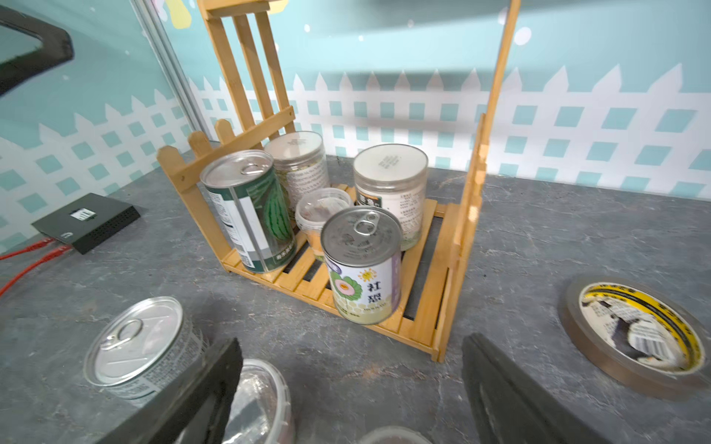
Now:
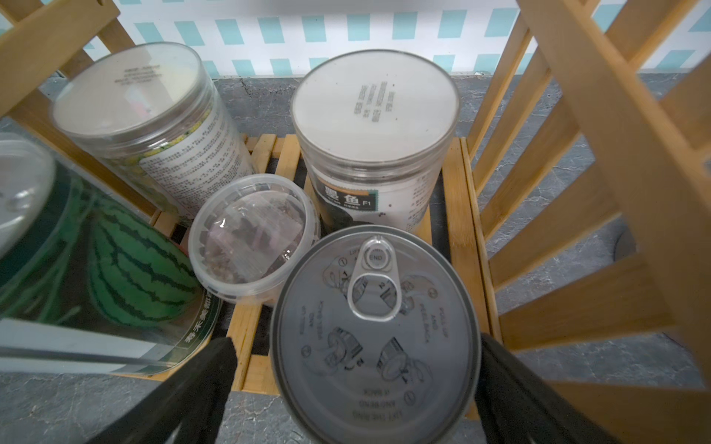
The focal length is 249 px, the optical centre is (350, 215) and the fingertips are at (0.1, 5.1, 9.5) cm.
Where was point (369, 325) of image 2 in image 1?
[359, 235]
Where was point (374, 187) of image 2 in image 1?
[380, 194]
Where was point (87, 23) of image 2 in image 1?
[283, 121]
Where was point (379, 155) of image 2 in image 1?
[382, 179]
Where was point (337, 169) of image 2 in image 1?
[365, 184]
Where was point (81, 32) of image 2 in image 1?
[280, 124]
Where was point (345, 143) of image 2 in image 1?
[371, 174]
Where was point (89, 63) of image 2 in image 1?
[278, 135]
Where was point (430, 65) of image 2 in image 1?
[421, 152]
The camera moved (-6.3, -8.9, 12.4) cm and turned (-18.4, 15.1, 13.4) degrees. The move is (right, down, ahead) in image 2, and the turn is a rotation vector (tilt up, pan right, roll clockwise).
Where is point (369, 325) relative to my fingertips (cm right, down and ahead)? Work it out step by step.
Same point in image 1: (359, 235)
Lens distortion: small
With the camera's turn undone = (359, 235) rotated by (18.4, -15.1, -13.4) degrees = (287, 159)
Parallax in y = 159 − 325 = -166 px
Pixels from centre = 159 − 215 = -56 px
Depth = (focal length × move down − pixels from centre × move ahead) / parallax = (249 × (-8.9) − (-56) × 12.4) / (-166) = (-2216.1 − (-694.4)) / (-166) = -1521.7 / (-166) = 9.2 cm
Right of the camera ≈ 0.7 cm
Down from the camera ≈ 3.8 cm
Offset = (right, down, depth) − fingertips = (0.7, 3.8, 9.2) − (0.1, 5.1, 9.5) = (0.6, -1.3, -0.3) cm
Would the fingertips close on that exact spot? maybe
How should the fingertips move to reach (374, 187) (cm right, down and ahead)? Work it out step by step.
Same point in image 1: (380, 194)
Lens distortion: small
With the camera's turn undone = (380, 194) rotated by (18.4, -15.1, -13.4) degrees = (297, 109)
Parallax in y = 109 − 187 = -78 px
Pixels from centre = 109 − 215 = -106 px
Depth = (focal length × move down − pixels from centre × move ahead) / parallax = (249 × (-8.9) − (-106) × 12.4) / (-78) = (-2216.1 − (-1314.4)) / (-78) = -901.7 / (-78) = 11.6 cm
Right of the camera = (x − centre x) × depth / focal length = (374 − 350) × 11.6 / 249 = 1.1 cm
Down from the camera = (y − centre y) × depth / focal length = (187 − 215) × 11.6 / 249 = -1.3 cm
Offset = (right, down, depth) − fingertips = (1.1, -1.3, 11.6) − (0.1, 5.1, 9.5) = (1.0, -6.4, 2.1) cm
Would the fingertips close on that exact spot? no
